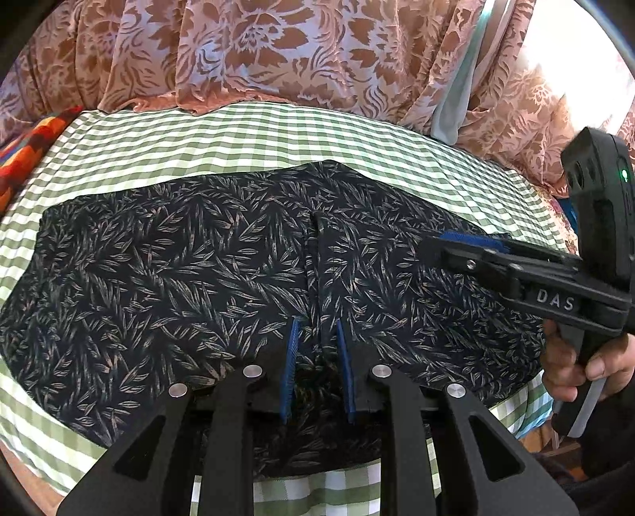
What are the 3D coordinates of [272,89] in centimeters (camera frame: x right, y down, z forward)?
(-9.2, -35.3, 39.5)

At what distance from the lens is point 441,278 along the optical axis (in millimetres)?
186

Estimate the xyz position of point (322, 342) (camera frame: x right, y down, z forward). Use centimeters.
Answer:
(0.3, 4.2, 13.0)

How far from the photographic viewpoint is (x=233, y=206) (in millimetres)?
176

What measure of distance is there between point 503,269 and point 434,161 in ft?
1.20

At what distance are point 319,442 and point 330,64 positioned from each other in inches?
20.35

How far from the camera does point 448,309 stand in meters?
0.17

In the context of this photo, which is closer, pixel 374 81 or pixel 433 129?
pixel 374 81

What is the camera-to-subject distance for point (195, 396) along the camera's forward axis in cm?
6.6

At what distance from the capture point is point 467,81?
0.32m

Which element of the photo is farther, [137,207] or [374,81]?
[374,81]

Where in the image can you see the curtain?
[278,52]

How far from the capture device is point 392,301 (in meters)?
0.16

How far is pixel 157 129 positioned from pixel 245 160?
18.0cm

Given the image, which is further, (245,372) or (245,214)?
(245,214)

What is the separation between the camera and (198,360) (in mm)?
109

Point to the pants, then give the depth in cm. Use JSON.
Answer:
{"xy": [179, 286], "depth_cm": 12.9}

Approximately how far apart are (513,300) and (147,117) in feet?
1.67

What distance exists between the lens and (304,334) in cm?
13.4
